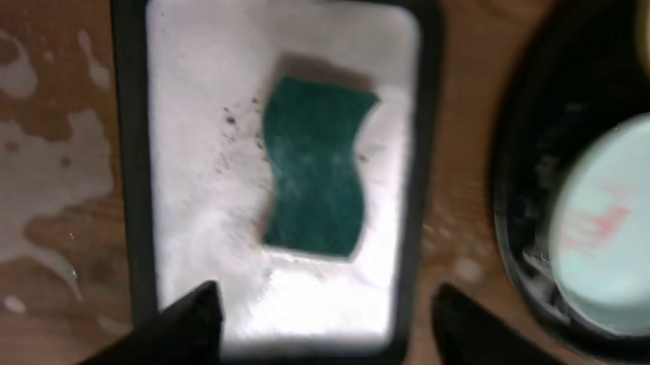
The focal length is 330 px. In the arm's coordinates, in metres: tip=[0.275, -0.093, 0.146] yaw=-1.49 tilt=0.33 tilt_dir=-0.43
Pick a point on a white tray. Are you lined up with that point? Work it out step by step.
White tray: at (204, 204)
Spot straight below the gripper: (296, 203)
Gap right in the image ≈ -0.060 m
Gap up in the image ≈ -0.004 m
Image right, in the arm's axes = (cos(yaw), sin(yaw)) = (cos(-1.49), sin(-1.49)) = (0.081, -0.997)
Image up, in the arm's axes = (-sin(yaw), cos(yaw)) = (0.997, 0.081)
Move = gap right · image right + gap up · image up = -0.060 · (0.081, -0.997) + (-0.004) · (0.997, 0.081) = (-0.009, 0.059) m
Target = tip + move = (0.275, -0.093) + (-0.009, 0.059) = (0.266, -0.034) m
Distance to move = √((-0.009)² + 0.059²) = 0.060 m
Lined up (within 0.02 m)? 0.060 ≥ 0.02, so no
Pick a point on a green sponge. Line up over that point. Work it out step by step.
Green sponge: at (316, 167)
Spot straight below the gripper: (296, 203)
Gap right in the image ≈ 0.014 m
Gap up in the image ≈ 0.022 m
Image right, in the arm's axes = (cos(yaw), sin(yaw)) = (cos(-1.49), sin(-1.49)) = (0.081, -0.997)
Image up, in the arm's axes = (-sin(yaw), cos(yaw)) = (0.997, 0.081)
Move = gap right · image right + gap up · image up = 0.014 · (0.081, -0.997) + 0.022 · (0.997, 0.081) = (0.023, -0.012) m
Target = tip + move = (0.275, -0.093) + (0.023, -0.012) = (0.298, -0.105) m
Distance to move = √(0.023² + (-0.012)²) = 0.026 m
Lined up to begin with (within 0.02 m)? 0.026 ≥ 0.02, so no
